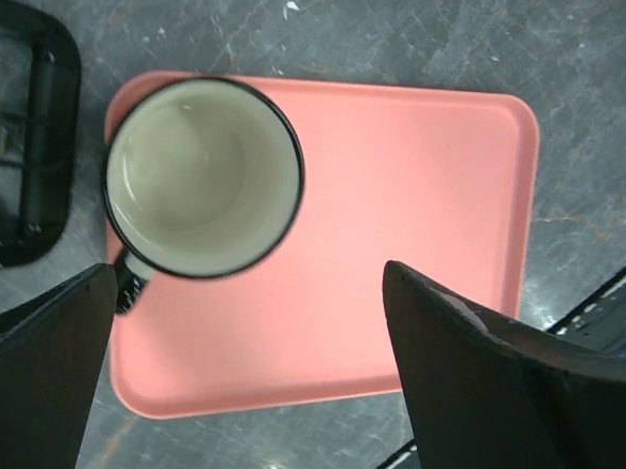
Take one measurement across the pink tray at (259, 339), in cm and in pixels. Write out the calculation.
Physical span ~ 22.3 cm
Opposite edges: (313, 401), (335, 84)
Span in pixels = sqrt((335 - 313)**2 + (401 - 84)**2) = 318 px
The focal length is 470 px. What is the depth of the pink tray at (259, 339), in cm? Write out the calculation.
Distance = focal length * physical span / span in pixels = 470 * 22.3 / 318 = 33.0 cm
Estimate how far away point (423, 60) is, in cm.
32.3
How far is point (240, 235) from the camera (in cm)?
22.6
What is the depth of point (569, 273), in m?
0.387
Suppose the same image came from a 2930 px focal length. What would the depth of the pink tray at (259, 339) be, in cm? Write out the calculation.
Distance = focal length * physical span / span in pixels = 2930 * 22.3 / 318 = 205.5 cm
